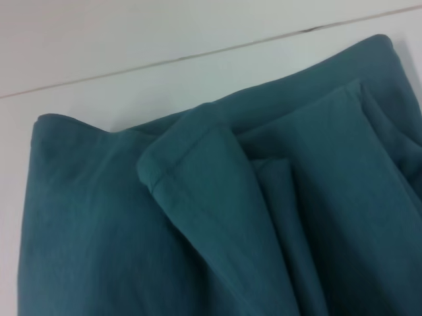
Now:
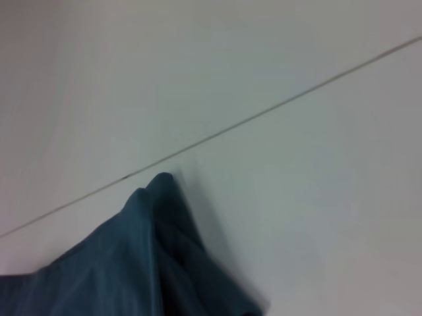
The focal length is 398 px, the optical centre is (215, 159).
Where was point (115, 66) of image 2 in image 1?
out of view
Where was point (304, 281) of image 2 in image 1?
out of view
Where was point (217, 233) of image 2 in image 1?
out of view
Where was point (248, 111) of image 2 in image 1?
out of view
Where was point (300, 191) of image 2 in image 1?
out of view
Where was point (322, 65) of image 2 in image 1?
out of view
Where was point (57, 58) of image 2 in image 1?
out of view
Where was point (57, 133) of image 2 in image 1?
out of view
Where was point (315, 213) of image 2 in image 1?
out of view
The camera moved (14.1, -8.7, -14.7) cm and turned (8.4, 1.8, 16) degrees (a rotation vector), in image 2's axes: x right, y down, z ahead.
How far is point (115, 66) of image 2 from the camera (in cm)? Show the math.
In image 1: out of view, so can't triangulate
Depth by eye ~ 54.7 cm
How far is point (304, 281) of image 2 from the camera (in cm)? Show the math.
In image 1: out of view, so can't triangulate
Depth by eye ~ 30.1 cm
